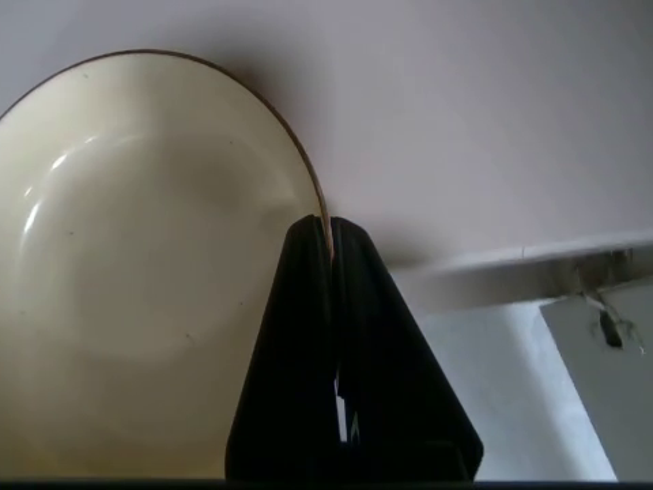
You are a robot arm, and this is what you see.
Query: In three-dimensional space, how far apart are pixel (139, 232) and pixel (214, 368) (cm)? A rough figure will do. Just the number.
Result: 6
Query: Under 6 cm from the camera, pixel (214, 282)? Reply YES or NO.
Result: NO
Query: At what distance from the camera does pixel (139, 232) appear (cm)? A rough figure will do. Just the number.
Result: 16
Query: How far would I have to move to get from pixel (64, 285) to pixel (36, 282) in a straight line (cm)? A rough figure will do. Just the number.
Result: 1
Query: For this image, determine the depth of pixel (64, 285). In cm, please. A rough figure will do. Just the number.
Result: 16
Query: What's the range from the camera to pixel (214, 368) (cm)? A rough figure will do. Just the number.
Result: 15
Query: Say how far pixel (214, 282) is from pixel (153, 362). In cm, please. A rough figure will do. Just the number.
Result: 4
